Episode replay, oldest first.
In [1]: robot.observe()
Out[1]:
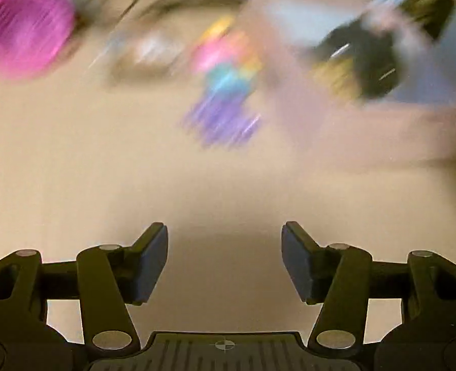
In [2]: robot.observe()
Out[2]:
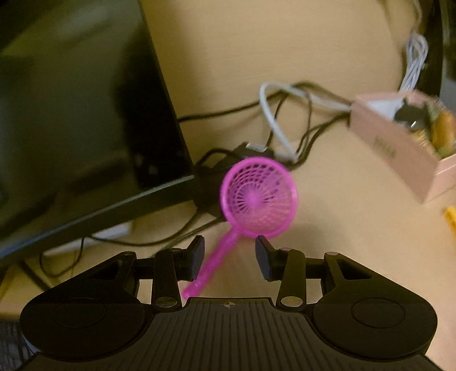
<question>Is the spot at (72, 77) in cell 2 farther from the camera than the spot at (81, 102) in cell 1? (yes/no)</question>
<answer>No</answer>
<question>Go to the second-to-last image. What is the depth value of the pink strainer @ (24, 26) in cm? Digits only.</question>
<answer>27.0</answer>
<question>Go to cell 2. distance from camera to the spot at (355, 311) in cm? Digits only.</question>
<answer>4.9</answer>
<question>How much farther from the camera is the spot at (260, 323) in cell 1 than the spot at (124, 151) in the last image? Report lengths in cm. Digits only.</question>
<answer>7.2</answer>
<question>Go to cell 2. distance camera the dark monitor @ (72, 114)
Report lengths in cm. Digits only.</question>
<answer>11.0</answer>
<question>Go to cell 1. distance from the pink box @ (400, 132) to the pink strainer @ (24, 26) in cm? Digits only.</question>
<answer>32.8</answer>
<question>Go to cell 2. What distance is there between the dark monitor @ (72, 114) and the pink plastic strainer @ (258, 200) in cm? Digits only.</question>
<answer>18.8</answer>
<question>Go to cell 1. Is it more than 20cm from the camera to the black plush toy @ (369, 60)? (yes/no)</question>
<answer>Yes</answer>
